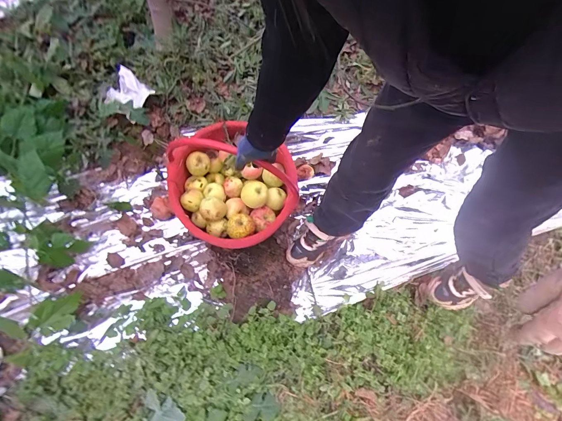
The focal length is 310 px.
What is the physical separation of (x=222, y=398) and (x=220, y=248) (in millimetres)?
420

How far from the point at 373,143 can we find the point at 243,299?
0.578m

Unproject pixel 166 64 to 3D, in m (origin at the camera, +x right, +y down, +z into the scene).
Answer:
(-0.435, -0.555, 1.168)

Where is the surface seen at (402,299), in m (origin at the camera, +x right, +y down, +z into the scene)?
(0.361, 0.265, 0.913)

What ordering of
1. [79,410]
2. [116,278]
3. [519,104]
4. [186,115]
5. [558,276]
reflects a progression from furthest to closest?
[186,115]
[116,278]
[79,410]
[558,276]
[519,104]

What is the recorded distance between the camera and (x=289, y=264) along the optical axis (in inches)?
38.22

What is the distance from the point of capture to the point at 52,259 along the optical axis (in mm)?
863

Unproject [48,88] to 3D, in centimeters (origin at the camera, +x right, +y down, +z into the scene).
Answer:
(-86.0, -45.0, 113.4)

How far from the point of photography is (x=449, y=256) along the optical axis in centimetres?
97.7

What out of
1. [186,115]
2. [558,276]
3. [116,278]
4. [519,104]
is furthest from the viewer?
[186,115]

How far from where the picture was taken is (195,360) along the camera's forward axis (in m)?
0.814

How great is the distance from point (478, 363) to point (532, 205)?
56.9 cm

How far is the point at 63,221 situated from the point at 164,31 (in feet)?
2.553

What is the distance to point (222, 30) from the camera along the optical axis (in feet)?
4.248

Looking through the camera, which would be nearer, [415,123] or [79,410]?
[415,123]

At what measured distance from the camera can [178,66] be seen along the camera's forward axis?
116.1cm

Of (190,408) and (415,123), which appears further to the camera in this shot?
(190,408)

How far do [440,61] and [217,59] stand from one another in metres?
1.169

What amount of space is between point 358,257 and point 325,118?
0.551 metres

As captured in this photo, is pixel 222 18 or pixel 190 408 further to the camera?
pixel 222 18

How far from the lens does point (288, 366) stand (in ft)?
2.712

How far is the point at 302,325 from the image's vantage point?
0.855 m

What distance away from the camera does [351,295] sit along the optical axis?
35.94 inches
